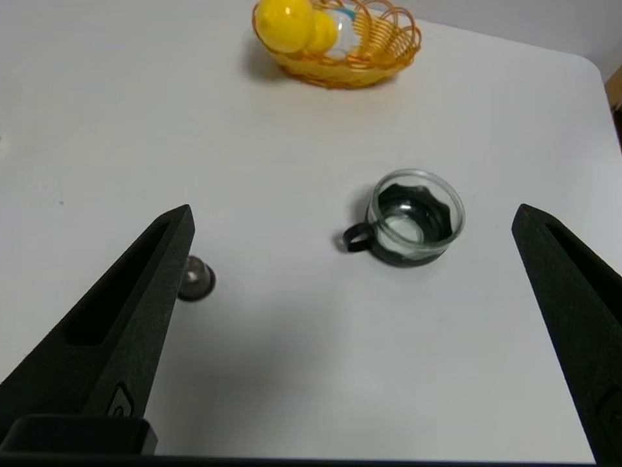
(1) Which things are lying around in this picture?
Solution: A glass cup, a basket holding yellow items, a small dark rounded object, and gripper fingers.
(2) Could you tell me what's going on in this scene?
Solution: A robot-style gripper with two dark fingers is over a white surface. A clear cup with a dark handle sits between the fingers, and a small dark rounded object is near the left one. Farther back is a woven basket with yellow and pale items inside.
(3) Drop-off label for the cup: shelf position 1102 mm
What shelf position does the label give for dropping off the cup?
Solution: The label gives a shelf position of 1102 mm.
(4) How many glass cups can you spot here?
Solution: There is one glass cup.
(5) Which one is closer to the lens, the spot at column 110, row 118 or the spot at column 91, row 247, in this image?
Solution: The spot at column 91, row 247
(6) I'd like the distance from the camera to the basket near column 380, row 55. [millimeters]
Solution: Roughly 453 mm
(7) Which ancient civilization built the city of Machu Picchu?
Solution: Machu Picchu was built by the Inca.
